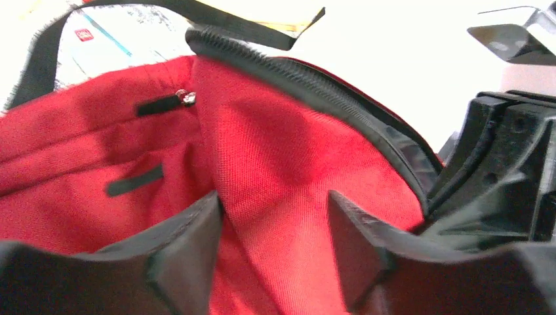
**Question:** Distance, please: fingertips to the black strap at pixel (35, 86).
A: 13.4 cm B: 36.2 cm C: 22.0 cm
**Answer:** C

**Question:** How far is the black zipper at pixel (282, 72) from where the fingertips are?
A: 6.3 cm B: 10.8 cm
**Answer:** A

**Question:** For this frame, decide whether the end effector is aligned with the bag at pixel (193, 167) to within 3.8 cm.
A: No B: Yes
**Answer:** A

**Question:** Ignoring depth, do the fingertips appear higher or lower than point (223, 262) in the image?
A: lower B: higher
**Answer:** B

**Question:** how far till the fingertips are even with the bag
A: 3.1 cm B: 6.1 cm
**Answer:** B

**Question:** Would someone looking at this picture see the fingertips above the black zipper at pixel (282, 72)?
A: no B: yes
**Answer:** A

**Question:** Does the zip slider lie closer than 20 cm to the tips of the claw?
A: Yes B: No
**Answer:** A

